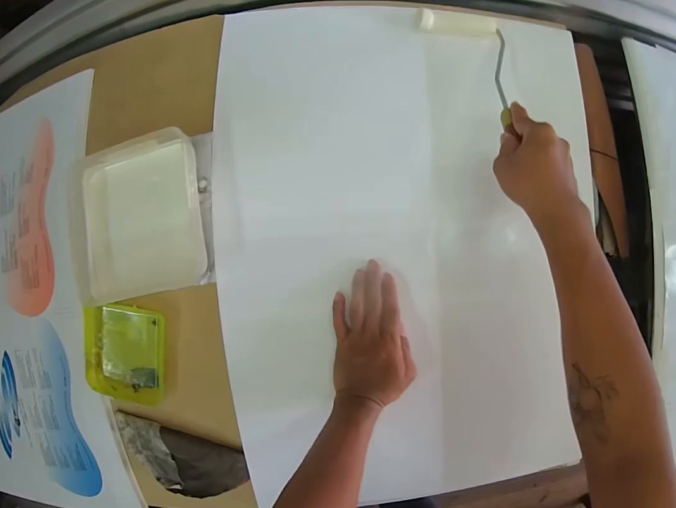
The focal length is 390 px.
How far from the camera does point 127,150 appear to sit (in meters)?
0.424

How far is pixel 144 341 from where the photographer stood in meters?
0.475

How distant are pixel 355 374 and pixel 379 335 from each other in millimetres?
53

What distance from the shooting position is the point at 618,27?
1.478 feet

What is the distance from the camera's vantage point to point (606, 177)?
49.0cm

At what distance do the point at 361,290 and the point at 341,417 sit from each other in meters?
0.150

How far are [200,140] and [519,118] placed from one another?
381mm

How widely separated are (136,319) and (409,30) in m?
0.520

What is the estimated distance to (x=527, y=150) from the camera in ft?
1.081

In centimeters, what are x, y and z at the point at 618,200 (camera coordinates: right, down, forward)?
(43.7, -9.8, 49.5)

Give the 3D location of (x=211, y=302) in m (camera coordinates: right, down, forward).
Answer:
(-0.161, 0.057, 0.467)

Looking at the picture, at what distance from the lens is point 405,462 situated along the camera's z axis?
48.1 centimetres

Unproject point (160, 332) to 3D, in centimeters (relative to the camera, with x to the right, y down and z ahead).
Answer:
(-23.8, 9.5, 46.7)

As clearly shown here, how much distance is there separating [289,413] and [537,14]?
67.8 centimetres

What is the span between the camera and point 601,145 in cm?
48.3

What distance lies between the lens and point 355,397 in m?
0.426

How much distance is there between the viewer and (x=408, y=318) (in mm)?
476
